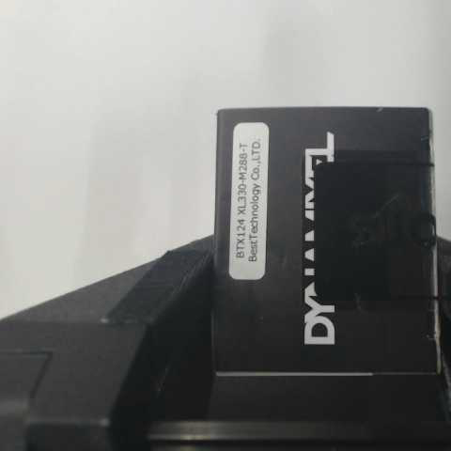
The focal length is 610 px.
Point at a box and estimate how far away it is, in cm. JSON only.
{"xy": [326, 232], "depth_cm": 12.7}
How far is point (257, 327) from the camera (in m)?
0.125
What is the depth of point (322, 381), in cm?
12.2
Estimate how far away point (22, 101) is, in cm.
19.9
